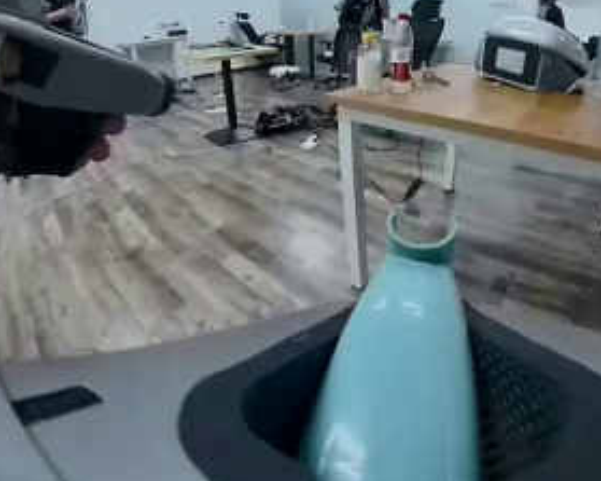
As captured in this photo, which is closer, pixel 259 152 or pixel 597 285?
pixel 597 285

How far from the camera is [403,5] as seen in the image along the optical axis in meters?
3.371

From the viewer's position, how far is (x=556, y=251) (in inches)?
47.94

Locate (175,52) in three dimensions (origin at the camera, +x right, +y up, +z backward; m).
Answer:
(-2.043, 2.615, -4.482)

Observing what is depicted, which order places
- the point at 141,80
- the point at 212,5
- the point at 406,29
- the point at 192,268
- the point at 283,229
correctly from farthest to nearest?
the point at 212,5 > the point at 283,229 > the point at 192,268 > the point at 406,29 > the point at 141,80

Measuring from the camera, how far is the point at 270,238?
164.2 cm

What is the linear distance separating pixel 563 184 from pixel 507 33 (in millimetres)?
1391

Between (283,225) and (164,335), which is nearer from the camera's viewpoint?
(164,335)

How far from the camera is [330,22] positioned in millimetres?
4321

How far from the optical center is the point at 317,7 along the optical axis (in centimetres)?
436.2

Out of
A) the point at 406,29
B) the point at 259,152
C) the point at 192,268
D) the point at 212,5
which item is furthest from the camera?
the point at 212,5

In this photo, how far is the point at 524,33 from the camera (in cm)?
70.2

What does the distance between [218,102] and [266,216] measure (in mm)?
2632

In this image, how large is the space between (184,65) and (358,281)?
4879 mm

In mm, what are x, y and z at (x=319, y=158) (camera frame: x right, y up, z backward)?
(122, 576, -2311)

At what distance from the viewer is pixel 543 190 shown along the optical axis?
1601 mm

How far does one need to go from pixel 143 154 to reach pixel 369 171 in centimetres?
185.1

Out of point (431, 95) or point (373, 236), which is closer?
point (431, 95)

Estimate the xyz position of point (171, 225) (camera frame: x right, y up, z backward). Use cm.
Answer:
(-68.7, 6.0, -181.9)

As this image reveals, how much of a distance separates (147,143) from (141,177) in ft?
2.323

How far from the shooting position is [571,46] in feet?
2.129

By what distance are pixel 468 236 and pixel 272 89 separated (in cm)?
361.7

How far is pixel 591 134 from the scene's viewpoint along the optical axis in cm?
47.0
